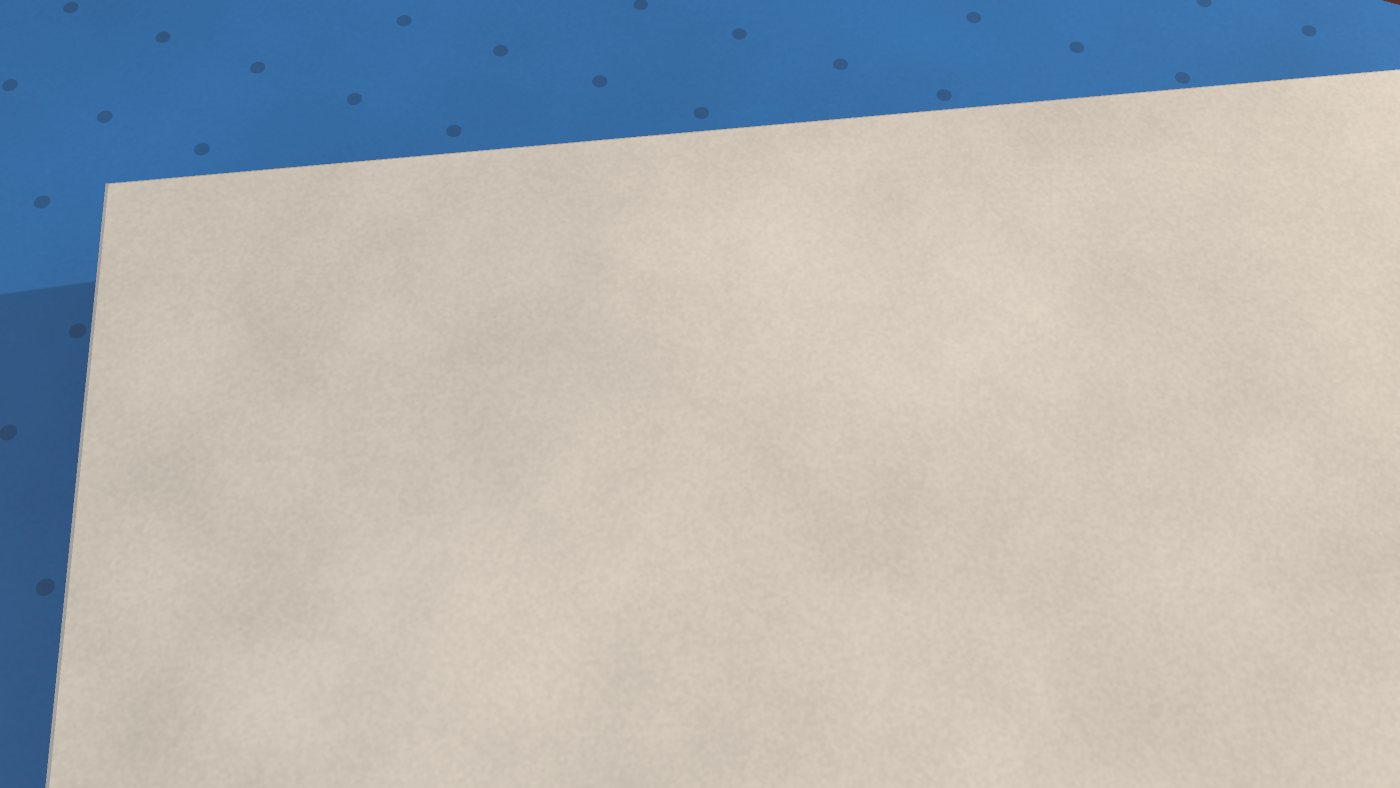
> Depth estimate for point [1252, 221], please. In metres, please. No need to be exact. Tell me briefly.
Judging by eye, point [1252, 221] is 0.20 m from the camera.
> Depth reading at point [47, 693]? In metres, please. No need to be exact. Tell me briefly.
The z-distance from the camera to point [47, 693] is 0.19 m.
> Based on this photo, what's the distance between point [725, 476] and point [1117, 276]? In metres, please. No need to be exact. Tell me briefly.
The Euclidean distance from point [725, 476] to point [1117, 276] measures 0.06 m.
> Could you estimate how far point [191, 616] is from the camera? In metres, please. No need to be exact. Tell me briefly.
The camera's distance to point [191, 616] comes out to 0.17 m.
